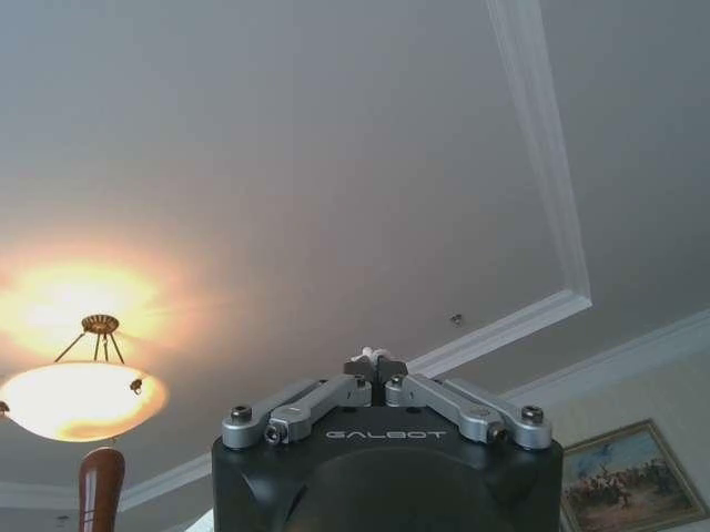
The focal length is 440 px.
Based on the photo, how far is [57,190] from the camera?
4.484 feet

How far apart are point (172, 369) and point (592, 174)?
87.35 inches

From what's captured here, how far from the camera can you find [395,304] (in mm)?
2338

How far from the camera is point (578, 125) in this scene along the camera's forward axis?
150.4cm

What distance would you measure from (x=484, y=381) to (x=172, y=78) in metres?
2.793

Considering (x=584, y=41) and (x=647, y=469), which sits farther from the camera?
(x=647, y=469)

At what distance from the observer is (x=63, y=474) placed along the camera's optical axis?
312.8 centimetres

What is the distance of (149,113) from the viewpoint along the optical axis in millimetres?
1250

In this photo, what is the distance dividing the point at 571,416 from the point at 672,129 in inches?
92.87

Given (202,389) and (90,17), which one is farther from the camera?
(202,389)

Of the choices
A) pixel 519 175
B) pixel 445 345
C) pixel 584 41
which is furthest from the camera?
pixel 445 345

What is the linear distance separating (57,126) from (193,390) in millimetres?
1751

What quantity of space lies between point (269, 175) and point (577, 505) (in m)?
3.067

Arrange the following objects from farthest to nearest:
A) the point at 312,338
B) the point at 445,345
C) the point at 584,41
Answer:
1. the point at 445,345
2. the point at 312,338
3. the point at 584,41

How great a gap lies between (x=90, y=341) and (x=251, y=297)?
2.480ft

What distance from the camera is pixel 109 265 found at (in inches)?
65.23

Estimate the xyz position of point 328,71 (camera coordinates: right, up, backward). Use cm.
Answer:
(-6.1, 58.4, -127.8)

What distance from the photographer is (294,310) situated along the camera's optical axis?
2169mm

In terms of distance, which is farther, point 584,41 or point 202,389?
point 202,389

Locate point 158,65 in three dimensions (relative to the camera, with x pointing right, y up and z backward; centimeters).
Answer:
(-51.4, 54.6, -115.8)

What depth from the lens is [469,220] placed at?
6.372ft

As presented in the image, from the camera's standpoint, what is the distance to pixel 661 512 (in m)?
2.751

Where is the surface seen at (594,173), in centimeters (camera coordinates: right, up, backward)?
(97.1, 37.9, -171.1)
